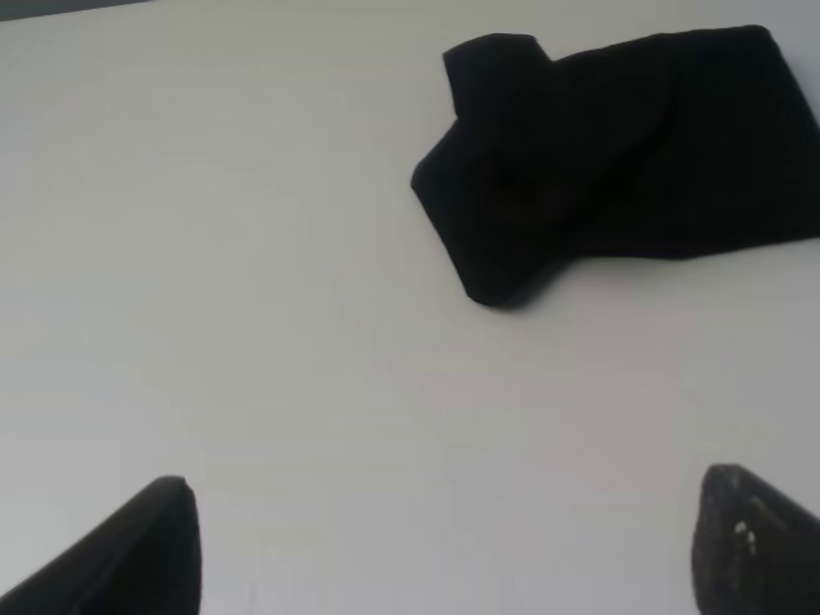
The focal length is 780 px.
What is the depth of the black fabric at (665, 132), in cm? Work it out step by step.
Physical size: about 25.2 cm
Endpoints: (413, 188), (805, 102)
Size in the image = sqrt((805 - 413)^2 + (188 - 102)^2) = 401 px
Depth = focal length * physical size / size in the image = 780 * 25.2 / 401 = 49.0 cm
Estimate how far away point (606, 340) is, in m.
0.434
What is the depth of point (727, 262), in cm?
46.4
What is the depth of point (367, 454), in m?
0.397
